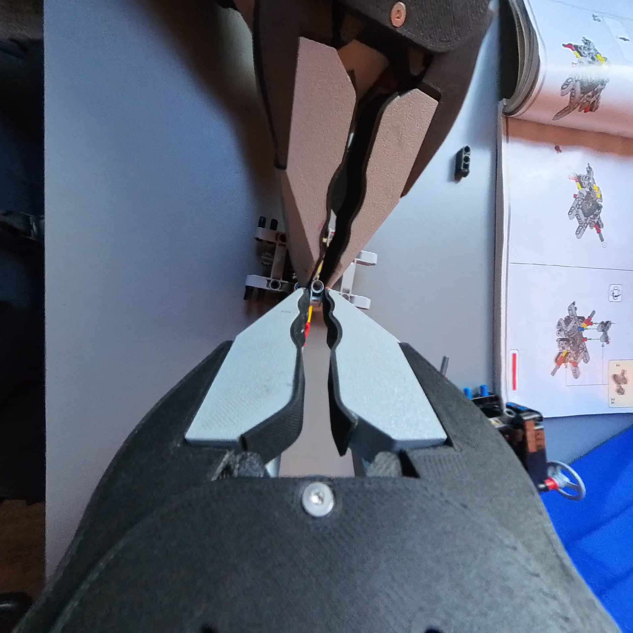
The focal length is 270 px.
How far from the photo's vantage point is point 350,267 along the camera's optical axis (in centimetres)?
18.4

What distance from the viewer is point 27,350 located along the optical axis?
0.213m

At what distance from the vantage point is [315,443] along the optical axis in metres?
0.198

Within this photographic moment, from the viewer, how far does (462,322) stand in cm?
22.2

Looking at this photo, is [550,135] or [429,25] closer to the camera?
[429,25]

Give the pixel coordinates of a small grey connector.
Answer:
(316,291)

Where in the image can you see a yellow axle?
(310, 315)

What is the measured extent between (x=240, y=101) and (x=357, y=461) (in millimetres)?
275

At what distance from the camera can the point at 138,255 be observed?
17.7cm

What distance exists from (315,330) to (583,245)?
255mm

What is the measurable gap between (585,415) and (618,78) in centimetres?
27.7

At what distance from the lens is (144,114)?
177 millimetres

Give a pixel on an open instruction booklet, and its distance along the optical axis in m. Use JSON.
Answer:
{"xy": [565, 308], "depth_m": 0.236}

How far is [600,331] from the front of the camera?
24.3cm

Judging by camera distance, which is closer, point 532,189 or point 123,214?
point 123,214

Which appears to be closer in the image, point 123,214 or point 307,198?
point 307,198

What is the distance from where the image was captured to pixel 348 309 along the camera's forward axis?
0.374ft

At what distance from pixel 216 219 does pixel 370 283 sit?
0.401 ft

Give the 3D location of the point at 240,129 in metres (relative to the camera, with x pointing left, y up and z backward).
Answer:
(0.054, 0.133, -0.189)

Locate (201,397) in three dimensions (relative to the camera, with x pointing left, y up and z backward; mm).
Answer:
(32, -23, -74)
